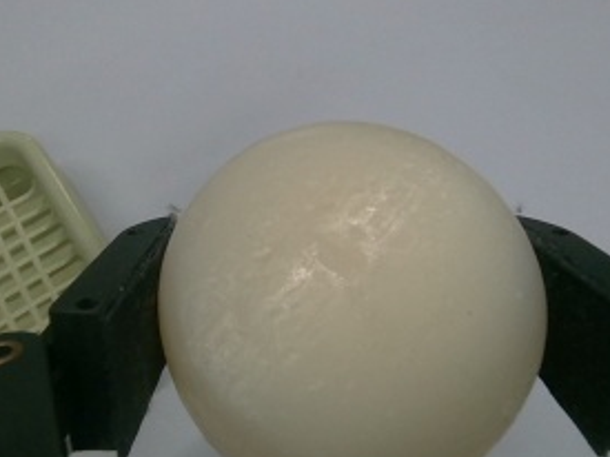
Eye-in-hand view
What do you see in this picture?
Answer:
I see a smooth, round, cream-coloured object between my dark gripper fingers, with part of a pale green basket on the left.
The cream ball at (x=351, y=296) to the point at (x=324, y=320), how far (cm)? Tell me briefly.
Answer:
I get 0.5 cm.
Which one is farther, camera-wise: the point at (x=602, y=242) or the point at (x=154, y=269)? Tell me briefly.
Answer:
The point at (x=602, y=242) lies farther out.
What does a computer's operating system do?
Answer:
It manages the computer's hardware and lets other programs run on it.
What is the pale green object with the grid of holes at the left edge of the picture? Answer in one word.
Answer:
Basket
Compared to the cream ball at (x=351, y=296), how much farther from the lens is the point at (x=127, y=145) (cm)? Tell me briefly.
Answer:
Roughly 16.7 cm farther from the camera.
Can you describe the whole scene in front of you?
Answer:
A large, shiny, cream-coloured round object fills the lower middle of my view, with a dark gripper finger on either side of it. Behind it is a plain, pale greyish surface. Part of a light green container with a lattice of holes shows at the left edge.
